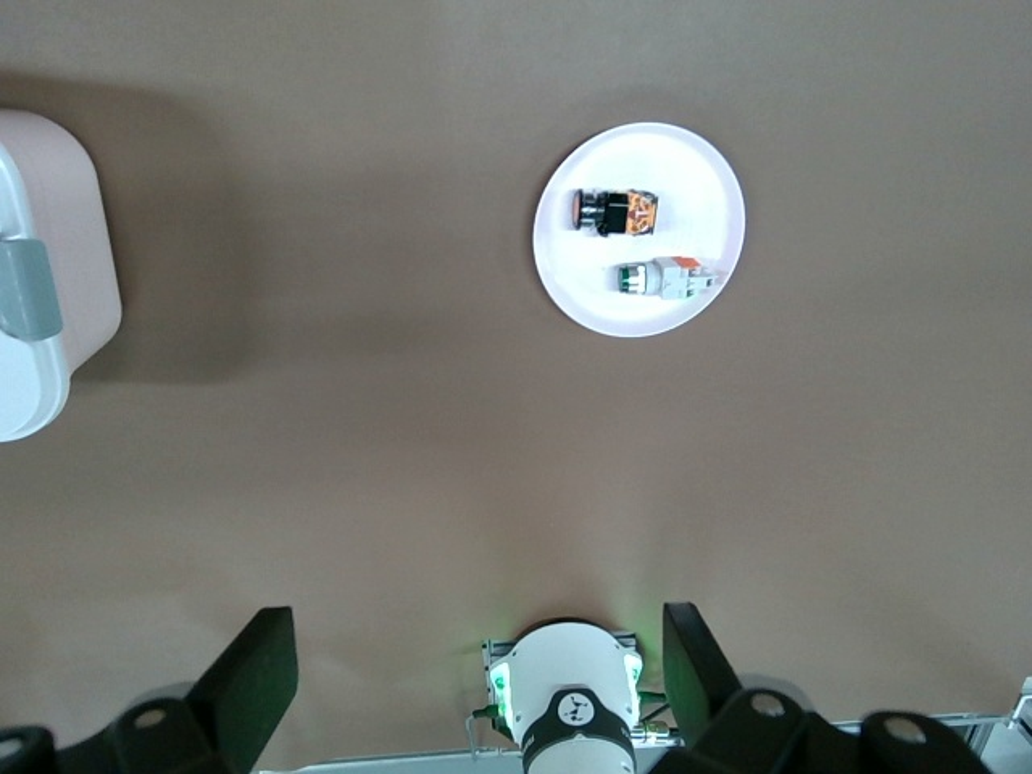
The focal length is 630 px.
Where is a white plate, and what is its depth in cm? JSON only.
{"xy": [665, 160], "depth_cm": 52.3}
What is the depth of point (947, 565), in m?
0.739
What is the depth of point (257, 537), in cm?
67.3
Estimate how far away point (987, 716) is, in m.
0.860
